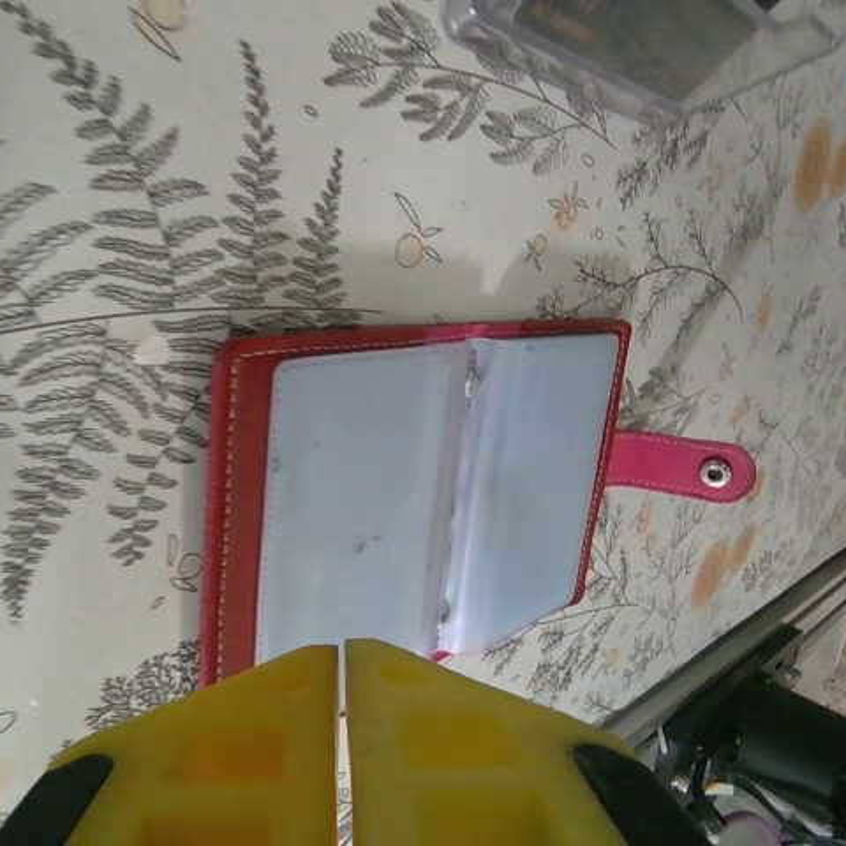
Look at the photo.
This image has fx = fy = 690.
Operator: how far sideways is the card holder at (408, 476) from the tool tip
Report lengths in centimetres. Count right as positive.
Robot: 1.7
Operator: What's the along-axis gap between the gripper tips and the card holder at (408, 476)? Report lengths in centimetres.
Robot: 7.7
